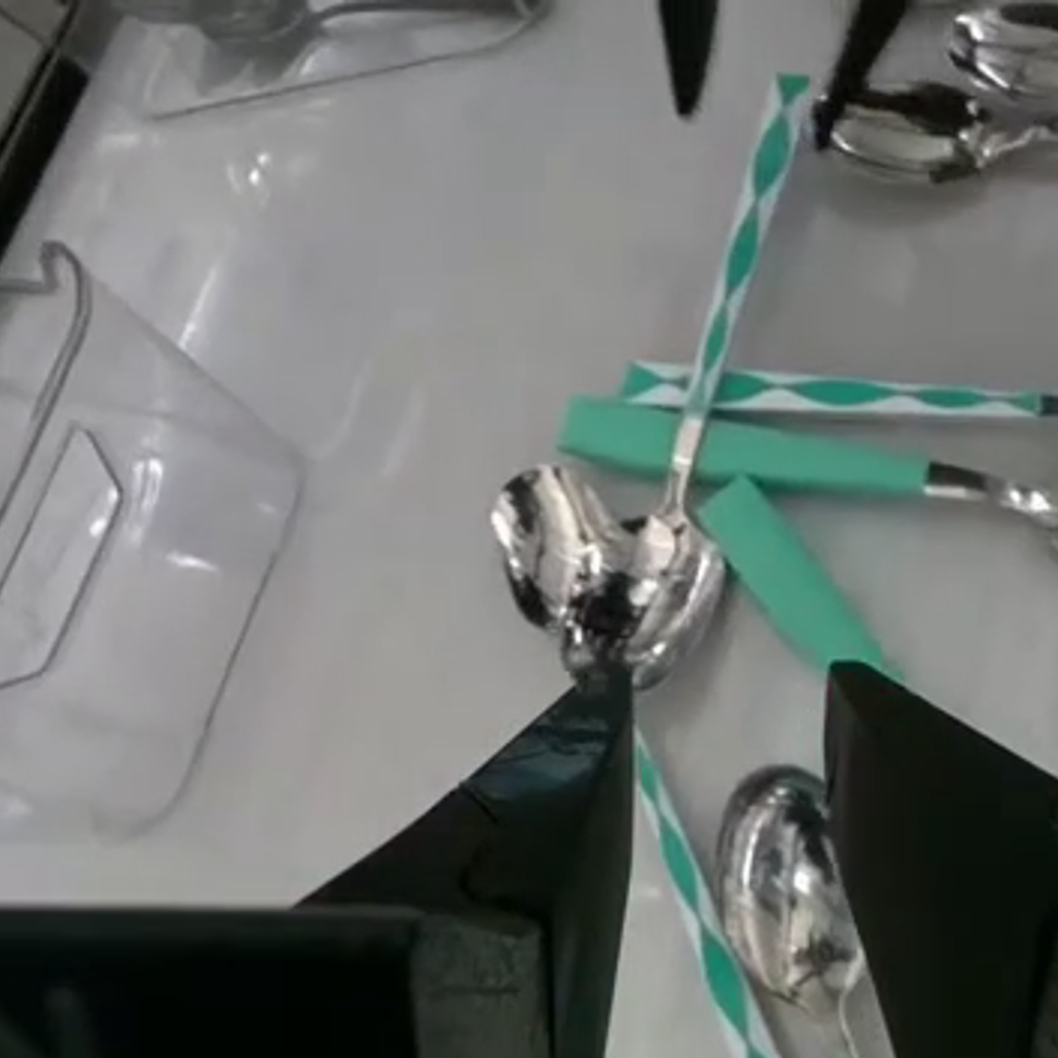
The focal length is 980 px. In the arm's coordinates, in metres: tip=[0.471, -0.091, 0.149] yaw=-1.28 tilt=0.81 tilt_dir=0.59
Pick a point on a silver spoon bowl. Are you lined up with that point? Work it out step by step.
Silver spoon bowl: pixel (774, 870)
Spot straight below the gripper: (853, 855)
Offset right in the image ≈ -0.018 m
Offset up in the image ≈ -0.004 m
Image right, in the arm's axes = (cos(yaw), sin(yaw)) = (cos(-1.28), sin(-1.28)) = (0.287, -0.958)
Image up, in the arm's axes = (-sin(yaw), cos(yaw)) = (0.958, 0.287)
Move = offset right * image right + offset up * image up = -0.018 * (0.287, -0.958) + (-0.004) * (0.958, 0.287) = (-0.009, 0.016) m
Goal = tip + move = (0.471, -0.091) + (-0.009, 0.016) = (0.462, -0.075) m
Distance to move = sqrt((-0.009)^2 + 0.016^2) = 0.018 m
Lined up (within 0.02 m)? 0.018 < 0.02, so yes
